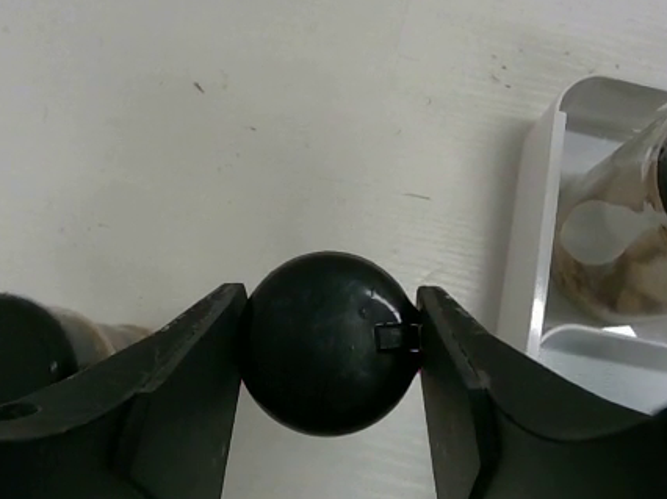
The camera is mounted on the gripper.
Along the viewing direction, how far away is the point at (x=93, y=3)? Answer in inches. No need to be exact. 11
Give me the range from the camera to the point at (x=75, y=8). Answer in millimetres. 271
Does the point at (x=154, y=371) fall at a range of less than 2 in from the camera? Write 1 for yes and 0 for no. 0
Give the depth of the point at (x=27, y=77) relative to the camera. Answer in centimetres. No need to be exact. 26
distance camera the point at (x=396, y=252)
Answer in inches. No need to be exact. 10
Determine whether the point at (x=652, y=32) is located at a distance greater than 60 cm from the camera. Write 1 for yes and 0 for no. 0
